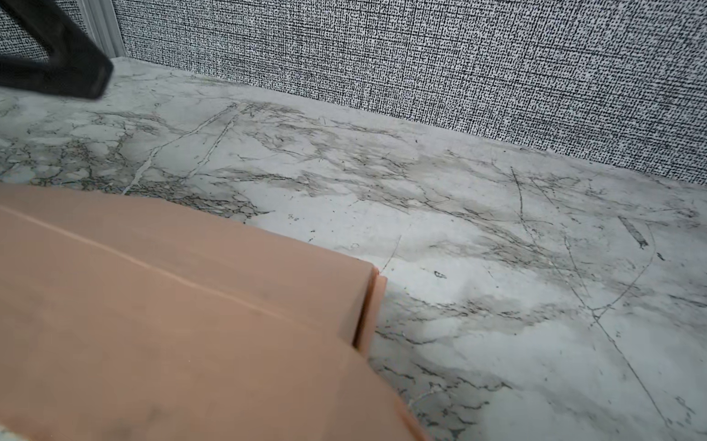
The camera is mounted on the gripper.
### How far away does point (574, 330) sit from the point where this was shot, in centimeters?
20.2 cm.

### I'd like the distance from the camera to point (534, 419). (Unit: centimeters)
15.8 cm.

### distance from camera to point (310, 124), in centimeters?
40.8 cm.

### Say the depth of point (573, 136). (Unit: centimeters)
43.7 cm.

